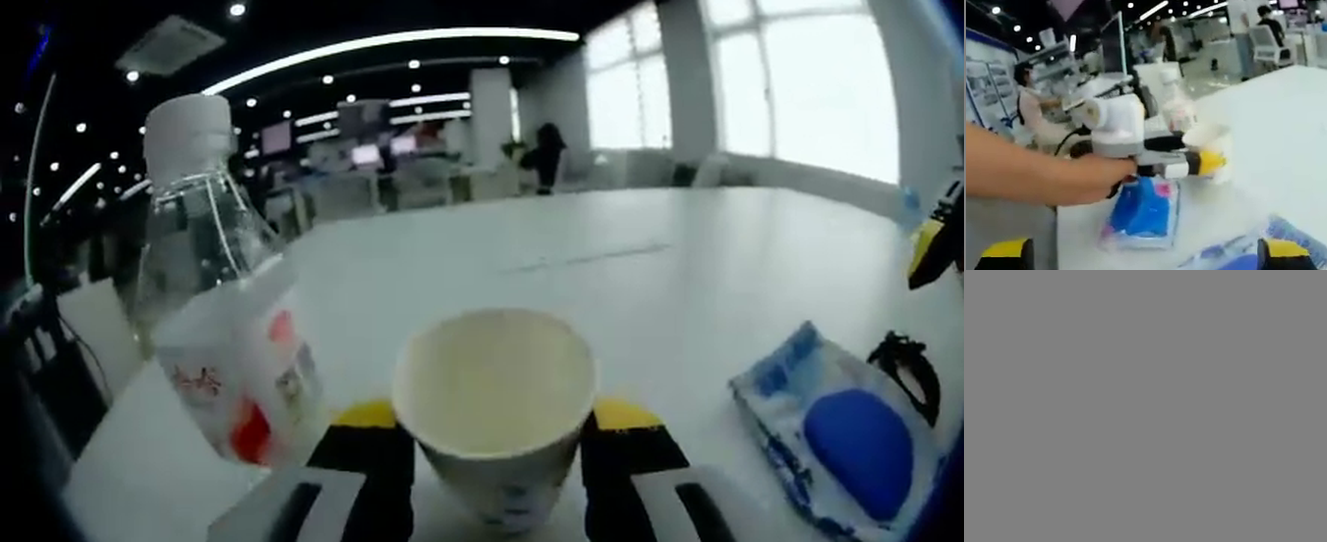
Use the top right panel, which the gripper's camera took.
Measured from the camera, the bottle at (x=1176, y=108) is 356 mm away.
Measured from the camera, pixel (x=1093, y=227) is 305 mm away.
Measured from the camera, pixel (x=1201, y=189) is 317 mm away.
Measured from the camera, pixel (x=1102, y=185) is 253 mm away.
